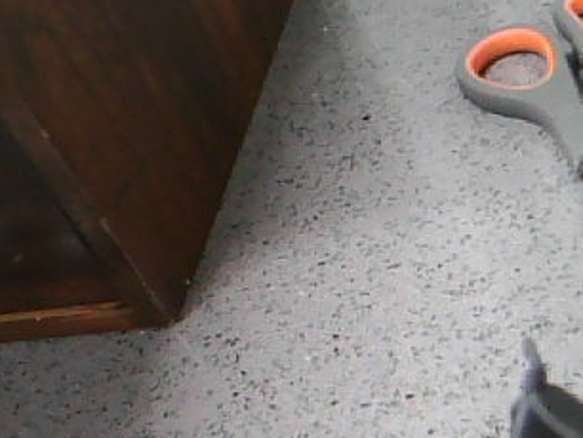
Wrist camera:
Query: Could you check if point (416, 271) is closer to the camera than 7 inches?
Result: No.
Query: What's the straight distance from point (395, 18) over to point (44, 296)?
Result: Approximately 8.3 inches.
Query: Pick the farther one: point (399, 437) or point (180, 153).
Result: Point (180, 153).
